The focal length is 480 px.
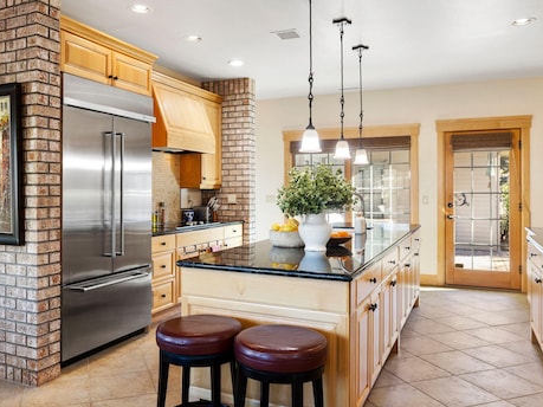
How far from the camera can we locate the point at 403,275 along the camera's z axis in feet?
12.7

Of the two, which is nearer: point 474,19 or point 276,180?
point 474,19

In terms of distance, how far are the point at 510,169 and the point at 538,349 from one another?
9.56 feet

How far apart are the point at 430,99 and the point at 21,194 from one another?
17.0 ft

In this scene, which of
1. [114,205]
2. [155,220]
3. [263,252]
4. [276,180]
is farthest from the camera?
[276,180]

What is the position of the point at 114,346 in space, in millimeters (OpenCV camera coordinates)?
(-1268, 1147, 3797)

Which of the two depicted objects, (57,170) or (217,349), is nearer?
(217,349)

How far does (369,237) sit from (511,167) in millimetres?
3373

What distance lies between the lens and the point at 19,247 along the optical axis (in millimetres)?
2967

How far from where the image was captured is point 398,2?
3.50 metres

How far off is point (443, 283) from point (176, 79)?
13.9 feet

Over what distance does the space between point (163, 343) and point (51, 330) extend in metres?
1.35

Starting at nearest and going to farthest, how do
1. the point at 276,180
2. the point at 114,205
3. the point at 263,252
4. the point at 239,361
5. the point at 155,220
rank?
the point at 239,361 → the point at 263,252 → the point at 114,205 → the point at 155,220 → the point at 276,180

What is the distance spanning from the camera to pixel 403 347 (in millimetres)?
3893

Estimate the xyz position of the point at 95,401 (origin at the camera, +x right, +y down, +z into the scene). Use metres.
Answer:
(-1.05, 1.18, 2.81)

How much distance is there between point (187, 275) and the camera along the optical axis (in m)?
2.56

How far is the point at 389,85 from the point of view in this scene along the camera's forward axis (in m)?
6.31

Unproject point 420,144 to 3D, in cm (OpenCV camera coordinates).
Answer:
(196, -78, 645)

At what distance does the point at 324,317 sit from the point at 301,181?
0.86 m

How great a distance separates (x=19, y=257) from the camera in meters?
2.97

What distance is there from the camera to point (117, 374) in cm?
324

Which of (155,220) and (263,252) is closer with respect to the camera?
(263,252)

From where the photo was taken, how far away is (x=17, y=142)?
291 cm
